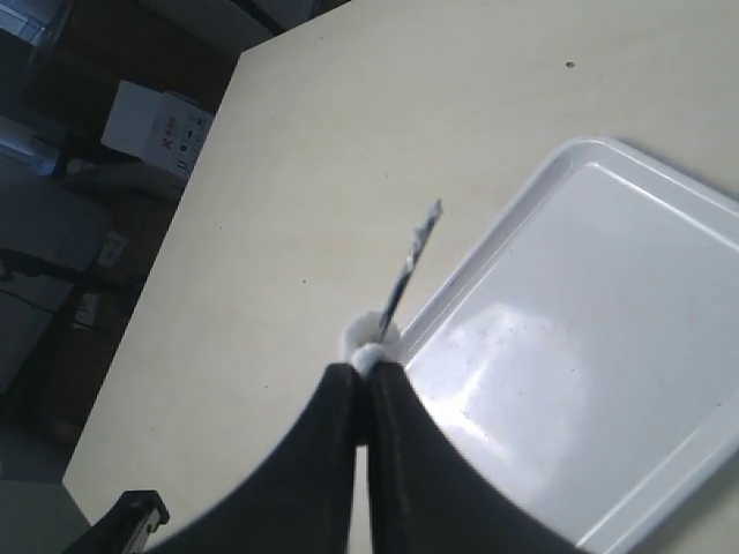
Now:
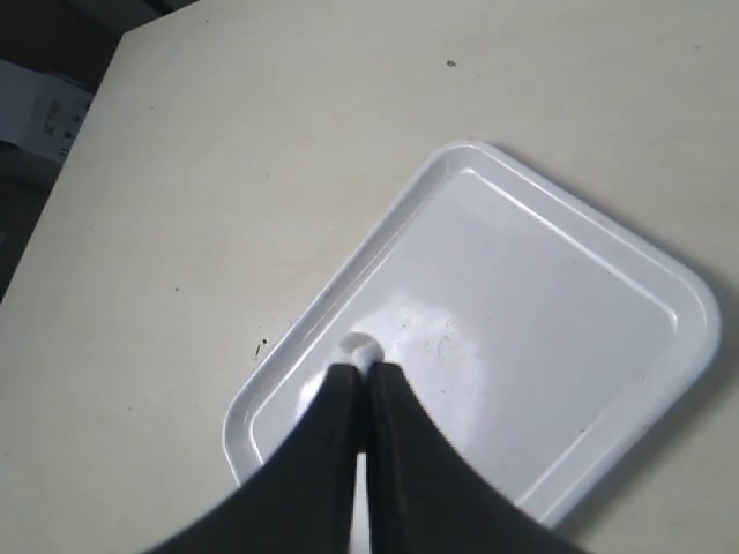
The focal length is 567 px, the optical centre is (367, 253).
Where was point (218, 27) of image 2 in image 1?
[333, 42]
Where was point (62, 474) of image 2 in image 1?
[201, 448]
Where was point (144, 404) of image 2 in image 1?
[276, 386]
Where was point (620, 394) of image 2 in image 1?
out of view
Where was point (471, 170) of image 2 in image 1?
[596, 164]
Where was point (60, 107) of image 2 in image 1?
[176, 123]
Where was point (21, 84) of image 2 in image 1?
[143, 103]
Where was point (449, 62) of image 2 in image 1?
[568, 64]
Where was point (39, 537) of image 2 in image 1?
[181, 504]
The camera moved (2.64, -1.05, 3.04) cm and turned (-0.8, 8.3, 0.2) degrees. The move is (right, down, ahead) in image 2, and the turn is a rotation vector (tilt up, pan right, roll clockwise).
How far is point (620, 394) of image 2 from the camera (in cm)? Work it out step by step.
Same point in image 1: out of view, so can't triangulate
Estimated depth: about 24.2 cm
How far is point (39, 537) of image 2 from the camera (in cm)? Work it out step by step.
Same point in image 1: (181, 504)
Lens distortion: small
With the camera's turn undone = (181, 504) rotated by (0.8, -8.3, -0.2) degrees = (87, 510)
Parallax in x = 87 - 39 = 48 px
Pixels from centre = 87 - 367 = -280 px
Depth = (focal length * move right - pixels from centre * move ahead) / parallax = (567 * 2.64 - (-280) * 3.04) / 48 = (1496.88 - (-851.2)) / 48 = 2348.08 / 48 = 48.9 cm
